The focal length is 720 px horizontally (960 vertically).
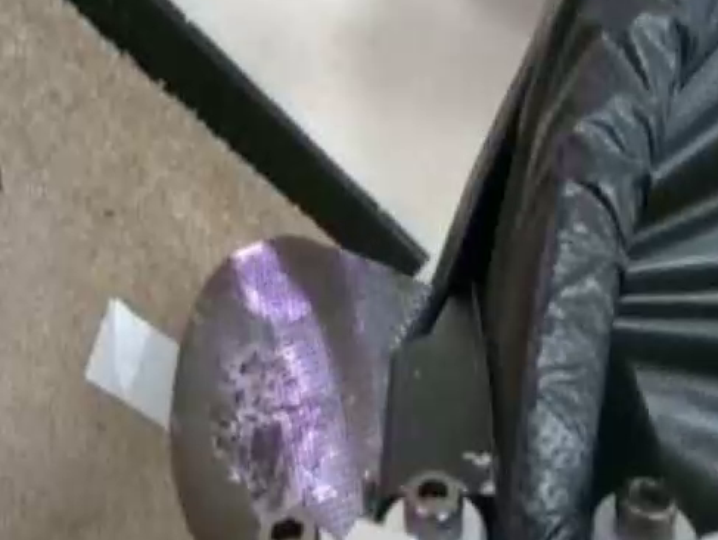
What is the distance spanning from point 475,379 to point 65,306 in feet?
1.420

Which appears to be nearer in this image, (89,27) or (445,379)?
(445,379)

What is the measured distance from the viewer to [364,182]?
64.8cm

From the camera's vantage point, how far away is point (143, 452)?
1.652 ft

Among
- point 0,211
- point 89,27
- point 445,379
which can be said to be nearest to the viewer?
point 445,379

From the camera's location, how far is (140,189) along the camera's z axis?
0.573 metres

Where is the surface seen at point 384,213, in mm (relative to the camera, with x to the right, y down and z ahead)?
(24, -37, 659)

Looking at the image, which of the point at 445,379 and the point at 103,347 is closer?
the point at 445,379

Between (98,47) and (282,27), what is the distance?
0.144m

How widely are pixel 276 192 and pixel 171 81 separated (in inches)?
4.36

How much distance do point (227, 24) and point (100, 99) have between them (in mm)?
105

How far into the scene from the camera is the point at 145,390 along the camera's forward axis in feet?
1.700

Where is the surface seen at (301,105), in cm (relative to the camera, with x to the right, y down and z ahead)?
(-4.6, -10.1, 61.8)

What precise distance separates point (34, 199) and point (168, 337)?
4.39 inches

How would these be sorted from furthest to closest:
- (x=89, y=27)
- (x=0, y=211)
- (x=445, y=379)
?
(x=89, y=27) → (x=0, y=211) → (x=445, y=379)

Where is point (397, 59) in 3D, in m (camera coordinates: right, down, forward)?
(0.032, -0.123, 0.576)

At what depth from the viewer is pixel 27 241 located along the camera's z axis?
0.501 meters

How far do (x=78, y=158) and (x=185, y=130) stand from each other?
3.80 inches

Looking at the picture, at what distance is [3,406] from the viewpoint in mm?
456

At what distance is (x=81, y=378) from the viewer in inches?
19.42

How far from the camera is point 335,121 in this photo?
61.9 centimetres

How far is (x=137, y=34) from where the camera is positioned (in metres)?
0.597
